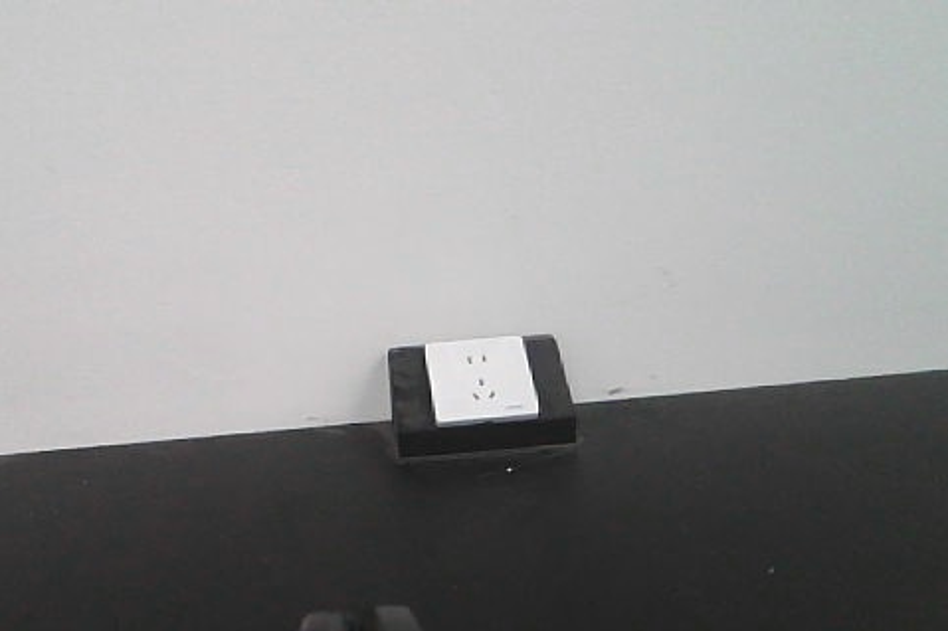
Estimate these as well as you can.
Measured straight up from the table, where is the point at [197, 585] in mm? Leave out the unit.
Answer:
0
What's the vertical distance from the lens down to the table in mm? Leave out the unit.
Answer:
314
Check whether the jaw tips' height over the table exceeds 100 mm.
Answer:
yes
